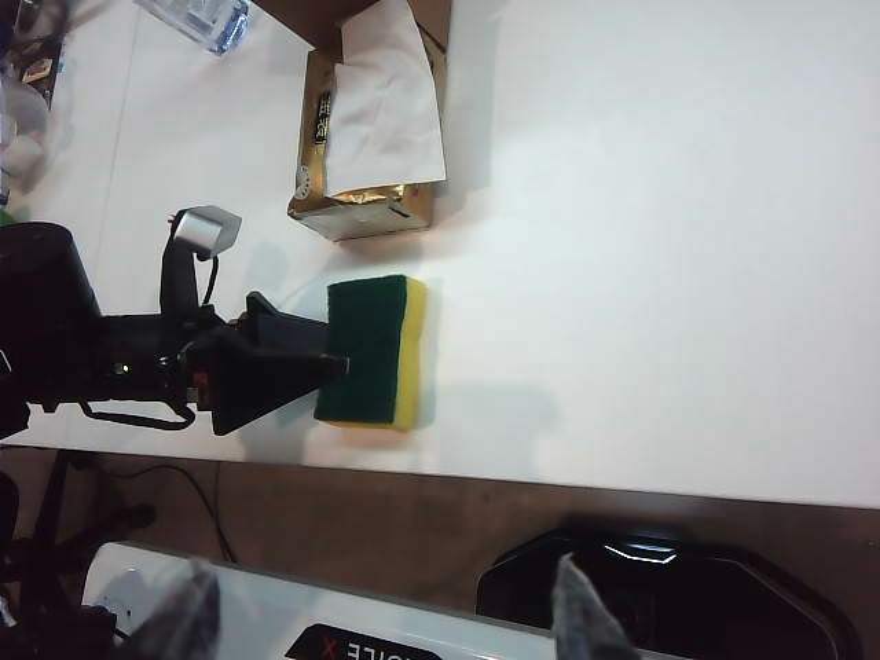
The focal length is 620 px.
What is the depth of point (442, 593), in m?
1.253
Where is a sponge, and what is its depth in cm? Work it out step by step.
Location: (371, 351)
Edges: (365, 426), (381, 277)
Size in pixels = sqrt((381 - 365)**2 + (426 - 277)**2) = 150 px
Physical size ~ 10.3 cm
Depth = focal length * physical size / size in pixels = 620 * 10.3 / 150 = 42.6 cm
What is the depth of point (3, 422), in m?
0.380
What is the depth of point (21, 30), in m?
0.838
